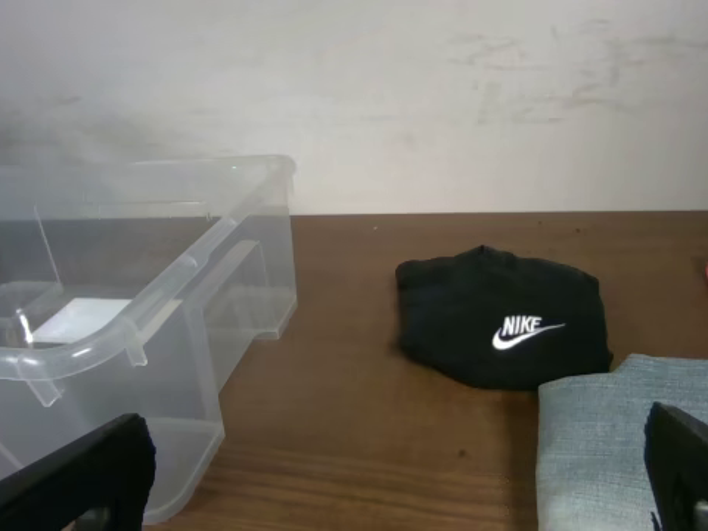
[request] Locate the black Nike cap and estimate the distance from the camera (cm).
[reply] (502, 319), 35 centimeters
[request] Would you say the spot at pixel (515, 164) is behind the spot at pixel (112, 252), depth-wise, from the camera's view?
[reply] Yes
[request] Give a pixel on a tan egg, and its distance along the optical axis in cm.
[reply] The camera can't see the tan egg from here.
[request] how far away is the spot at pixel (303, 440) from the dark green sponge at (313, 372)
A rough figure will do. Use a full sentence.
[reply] The camera can't see the dark green sponge from here.
